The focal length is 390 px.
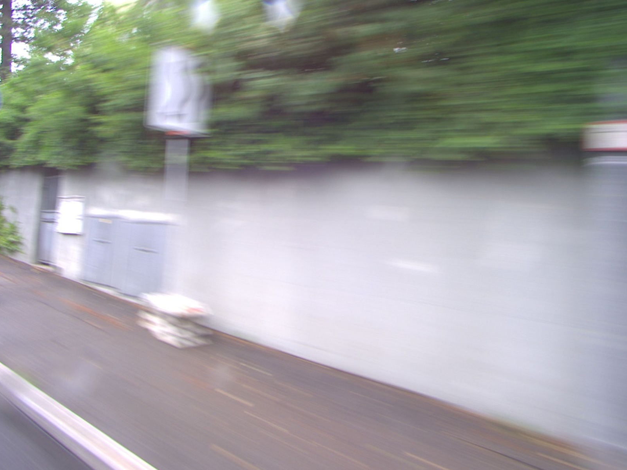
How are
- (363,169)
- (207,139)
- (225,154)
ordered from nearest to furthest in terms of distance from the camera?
1. (363,169)
2. (225,154)
3. (207,139)

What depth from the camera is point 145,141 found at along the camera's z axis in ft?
18.5

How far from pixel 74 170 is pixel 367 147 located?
6.11 metres

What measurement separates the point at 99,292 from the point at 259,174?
3.89 metres

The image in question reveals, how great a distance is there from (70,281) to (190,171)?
380 cm

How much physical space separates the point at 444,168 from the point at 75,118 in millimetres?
5659

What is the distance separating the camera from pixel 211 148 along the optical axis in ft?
16.6

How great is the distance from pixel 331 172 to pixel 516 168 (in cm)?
185

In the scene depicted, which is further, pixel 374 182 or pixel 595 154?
pixel 374 182

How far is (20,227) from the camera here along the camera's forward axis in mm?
9184

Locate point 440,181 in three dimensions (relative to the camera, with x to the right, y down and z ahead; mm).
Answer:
(1226, -497, 3807)

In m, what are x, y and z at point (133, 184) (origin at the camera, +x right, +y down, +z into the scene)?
(-3.06, -0.82, 6.47)

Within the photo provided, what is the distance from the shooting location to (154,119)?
461cm

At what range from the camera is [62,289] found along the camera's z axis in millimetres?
6508

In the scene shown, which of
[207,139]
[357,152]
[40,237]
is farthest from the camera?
[40,237]

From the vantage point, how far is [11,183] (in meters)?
9.79

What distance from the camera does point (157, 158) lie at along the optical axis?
5.59 metres

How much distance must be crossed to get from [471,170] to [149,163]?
14.9 ft

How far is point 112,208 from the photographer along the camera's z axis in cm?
678

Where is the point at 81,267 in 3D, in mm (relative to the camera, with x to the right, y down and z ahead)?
(-4460, 603, 7275)

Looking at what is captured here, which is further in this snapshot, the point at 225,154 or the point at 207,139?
the point at 207,139

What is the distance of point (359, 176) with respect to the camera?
4238 millimetres

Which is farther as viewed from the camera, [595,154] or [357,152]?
[357,152]
